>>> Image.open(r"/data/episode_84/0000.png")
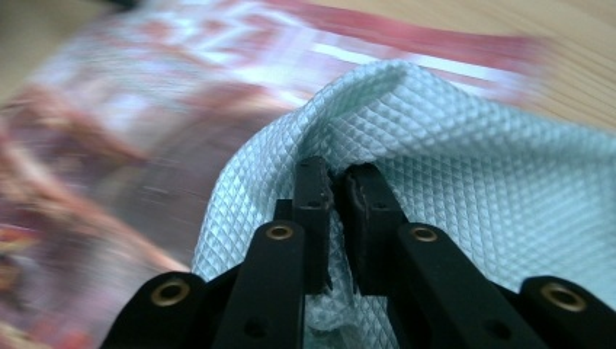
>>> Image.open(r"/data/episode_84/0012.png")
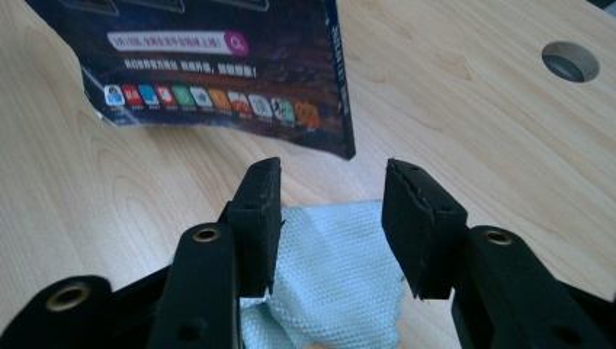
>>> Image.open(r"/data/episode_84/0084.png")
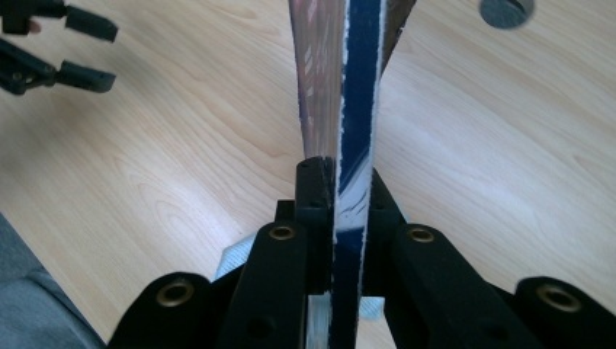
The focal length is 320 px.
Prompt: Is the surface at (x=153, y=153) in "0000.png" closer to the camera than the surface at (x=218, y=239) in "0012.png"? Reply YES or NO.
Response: NO.

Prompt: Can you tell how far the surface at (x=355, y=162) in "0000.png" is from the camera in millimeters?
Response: Roughly 98 mm.

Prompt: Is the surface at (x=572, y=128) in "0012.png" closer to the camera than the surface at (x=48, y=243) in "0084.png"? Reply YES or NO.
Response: YES.

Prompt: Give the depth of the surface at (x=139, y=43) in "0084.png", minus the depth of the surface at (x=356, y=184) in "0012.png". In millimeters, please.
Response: 135 mm.

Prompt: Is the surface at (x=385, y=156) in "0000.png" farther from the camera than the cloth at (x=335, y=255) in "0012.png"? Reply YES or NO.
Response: NO.

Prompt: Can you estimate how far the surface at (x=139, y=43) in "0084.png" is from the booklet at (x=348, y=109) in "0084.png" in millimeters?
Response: Roughly 403 mm.

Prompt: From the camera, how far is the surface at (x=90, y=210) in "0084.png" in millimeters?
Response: Roughly 347 mm.

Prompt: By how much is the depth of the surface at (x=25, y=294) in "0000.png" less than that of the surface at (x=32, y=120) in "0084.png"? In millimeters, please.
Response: 268 mm.

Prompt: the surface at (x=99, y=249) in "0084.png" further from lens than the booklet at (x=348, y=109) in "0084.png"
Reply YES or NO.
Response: YES.

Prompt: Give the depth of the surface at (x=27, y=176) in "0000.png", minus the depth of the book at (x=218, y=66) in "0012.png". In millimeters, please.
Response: -39 mm.

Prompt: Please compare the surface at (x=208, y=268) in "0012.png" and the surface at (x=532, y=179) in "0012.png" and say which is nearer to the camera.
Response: The surface at (x=208, y=268) in "0012.png".

